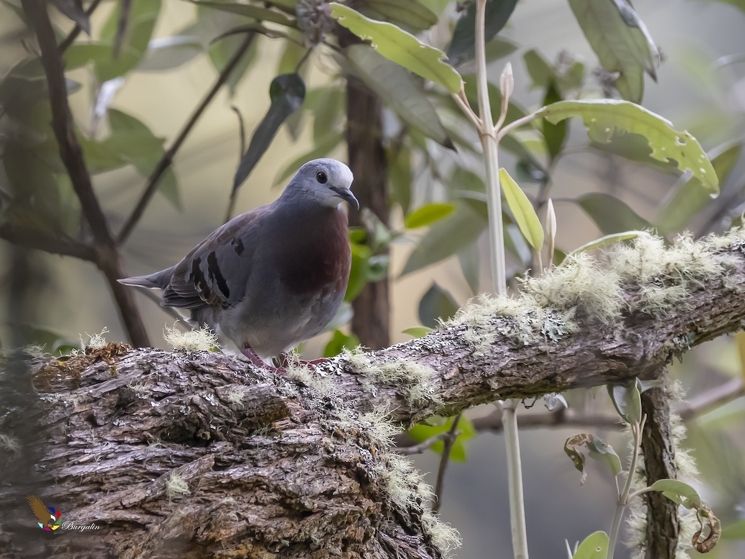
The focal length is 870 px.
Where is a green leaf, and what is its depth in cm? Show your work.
Pixel: (637, 124)
Edges: (548, 105), (715, 172)
Apparent size = sqrt((715 - 548)**2 + (172 - 105)**2) = 180 px
True size ~ 13.2 cm
Distance = focal length * true size / apparent size = 870 * 13.2 / 180 = 63.8 cm
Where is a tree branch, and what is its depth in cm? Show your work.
Pixel: (180, 141)
Edges: (118, 241), (252, 32)
Apparent size = sqrt((252 - 118)**2 + (241 - 32)**2) = 248 px
True size ~ 22.8 cm
Distance = focal length * true size / apparent size = 870 * 22.8 / 248 = 80.0 cm
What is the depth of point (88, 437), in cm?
49.9
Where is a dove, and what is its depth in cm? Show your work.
Pixel: (269, 266)
Edges: (194, 324), (354, 199)
Apparent size = sqrt((354 - 194)**2 + (324 - 199)**2) = 203 px
True size ~ 16.1 cm
Distance = focal length * true size / apparent size = 870 * 16.1 / 203 = 69.0 cm
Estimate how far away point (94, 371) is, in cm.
52.2
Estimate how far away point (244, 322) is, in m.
0.689
